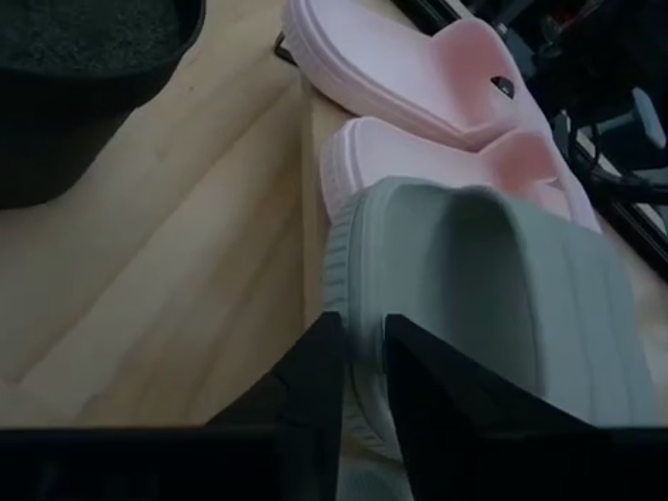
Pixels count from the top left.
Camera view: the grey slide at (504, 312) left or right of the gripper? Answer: Right
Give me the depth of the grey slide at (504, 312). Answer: 0.142 metres
